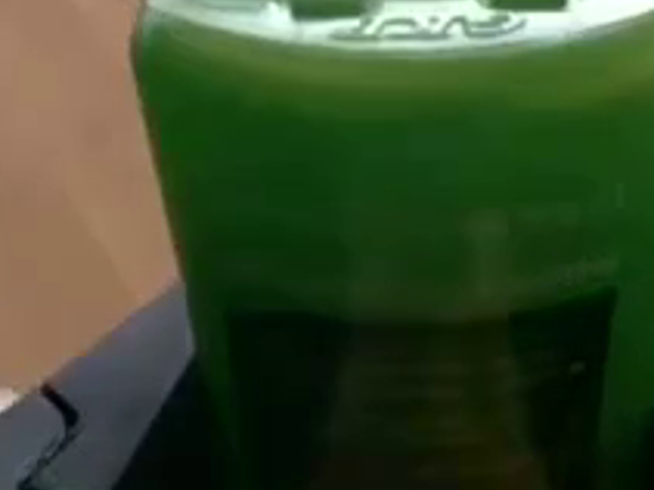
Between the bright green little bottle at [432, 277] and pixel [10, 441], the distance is 30mm.
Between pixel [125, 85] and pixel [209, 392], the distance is 324mm.
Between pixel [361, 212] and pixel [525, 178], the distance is 11mm.
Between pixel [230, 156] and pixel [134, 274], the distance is 275mm.
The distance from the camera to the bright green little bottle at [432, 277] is 67mm.
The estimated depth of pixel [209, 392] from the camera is 82mm.
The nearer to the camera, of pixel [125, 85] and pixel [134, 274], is pixel [134, 274].
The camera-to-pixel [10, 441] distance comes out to 67mm.
